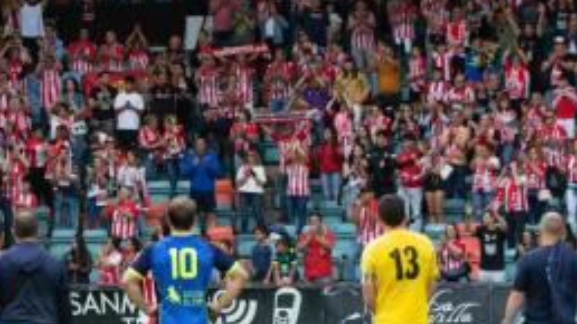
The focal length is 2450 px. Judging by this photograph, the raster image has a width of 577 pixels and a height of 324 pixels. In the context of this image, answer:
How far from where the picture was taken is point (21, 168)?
146 feet

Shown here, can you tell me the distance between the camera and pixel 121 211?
42869 millimetres

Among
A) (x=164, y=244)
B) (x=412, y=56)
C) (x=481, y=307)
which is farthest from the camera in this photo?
(x=412, y=56)

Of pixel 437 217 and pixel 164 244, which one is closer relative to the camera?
pixel 164 244

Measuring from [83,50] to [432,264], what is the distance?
99.2 ft

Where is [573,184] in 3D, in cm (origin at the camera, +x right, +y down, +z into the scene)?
(473, 37, 4096)

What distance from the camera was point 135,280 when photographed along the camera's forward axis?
1873 cm

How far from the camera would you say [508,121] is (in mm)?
42979

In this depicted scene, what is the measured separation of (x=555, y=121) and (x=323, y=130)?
5.05 metres

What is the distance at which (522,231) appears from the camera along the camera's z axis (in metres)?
40.9

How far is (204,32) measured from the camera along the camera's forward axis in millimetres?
48952

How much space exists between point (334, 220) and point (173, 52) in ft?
20.2

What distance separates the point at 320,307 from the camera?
3931cm

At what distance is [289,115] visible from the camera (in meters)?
45.9

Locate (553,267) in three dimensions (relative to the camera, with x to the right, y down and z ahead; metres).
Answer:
(2.11, 0.84, 19.60)

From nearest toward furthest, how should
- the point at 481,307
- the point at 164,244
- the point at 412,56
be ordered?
1. the point at 164,244
2. the point at 481,307
3. the point at 412,56

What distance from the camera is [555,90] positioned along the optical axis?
1693 inches

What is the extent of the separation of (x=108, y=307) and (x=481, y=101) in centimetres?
871

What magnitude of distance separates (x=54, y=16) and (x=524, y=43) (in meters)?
10.9

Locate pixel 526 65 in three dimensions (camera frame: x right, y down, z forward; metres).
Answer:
(4.30, -1.73, 44.63)

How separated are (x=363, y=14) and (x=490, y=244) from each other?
29.0ft

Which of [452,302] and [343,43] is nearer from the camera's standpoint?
[452,302]

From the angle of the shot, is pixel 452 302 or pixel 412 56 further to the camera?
pixel 412 56
